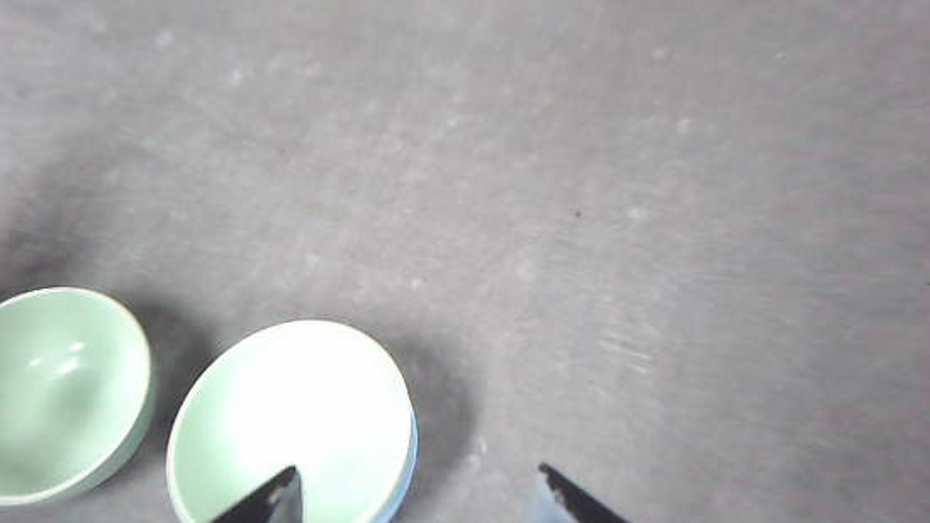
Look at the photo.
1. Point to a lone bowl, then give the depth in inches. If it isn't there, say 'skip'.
<34, 393>, 19.5 inches
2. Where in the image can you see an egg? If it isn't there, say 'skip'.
skip
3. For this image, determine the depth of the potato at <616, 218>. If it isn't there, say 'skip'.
skip
